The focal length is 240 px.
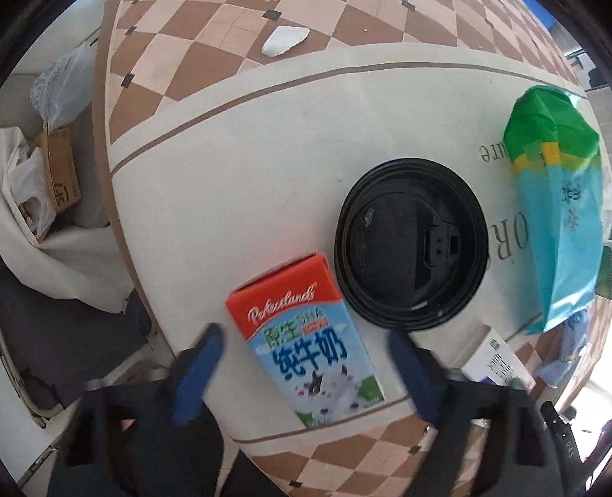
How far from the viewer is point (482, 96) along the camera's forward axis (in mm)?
117

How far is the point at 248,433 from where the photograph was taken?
0.446 feet

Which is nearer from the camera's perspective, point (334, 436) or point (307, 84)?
point (307, 84)

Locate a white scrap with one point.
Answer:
(285,40)

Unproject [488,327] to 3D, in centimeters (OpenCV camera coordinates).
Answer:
(12.8, 5.3, 12.7)

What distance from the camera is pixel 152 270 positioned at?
5.04 inches

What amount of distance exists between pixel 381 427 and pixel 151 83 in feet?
0.960

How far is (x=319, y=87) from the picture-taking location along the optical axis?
114mm

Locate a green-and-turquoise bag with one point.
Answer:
(559, 212)

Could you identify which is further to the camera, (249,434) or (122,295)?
(122,295)

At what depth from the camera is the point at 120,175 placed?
0.394ft

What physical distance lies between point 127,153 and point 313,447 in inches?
9.73

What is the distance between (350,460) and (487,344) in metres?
0.148

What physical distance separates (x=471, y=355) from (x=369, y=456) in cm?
12.2

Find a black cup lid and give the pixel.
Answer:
(411, 244)

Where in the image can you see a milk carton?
(305, 340)

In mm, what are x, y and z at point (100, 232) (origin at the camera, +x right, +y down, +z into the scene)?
(-488, -44, 418)

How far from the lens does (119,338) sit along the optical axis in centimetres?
59.6

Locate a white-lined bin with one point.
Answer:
[39, 212]

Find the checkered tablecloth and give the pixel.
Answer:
(177, 63)

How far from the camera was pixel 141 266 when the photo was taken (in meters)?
0.127

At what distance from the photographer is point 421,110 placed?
120mm

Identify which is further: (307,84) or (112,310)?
(112,310)
